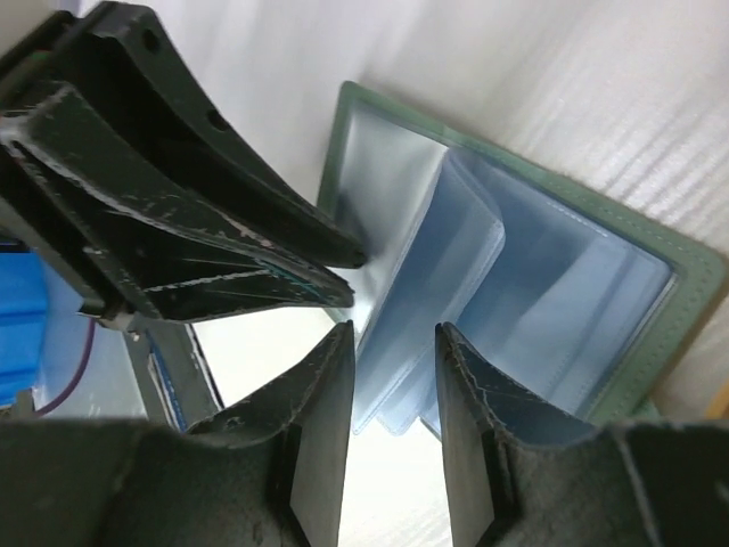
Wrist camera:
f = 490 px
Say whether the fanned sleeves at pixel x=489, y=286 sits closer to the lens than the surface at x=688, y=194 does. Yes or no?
no
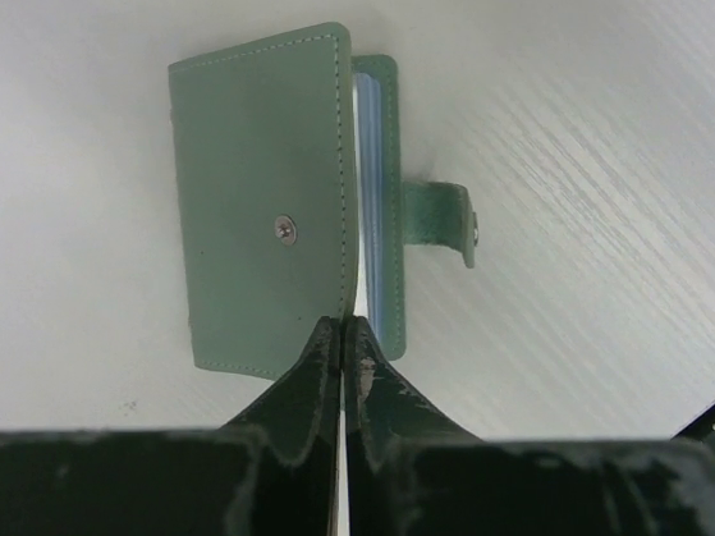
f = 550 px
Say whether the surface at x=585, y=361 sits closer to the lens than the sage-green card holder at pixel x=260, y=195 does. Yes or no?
no
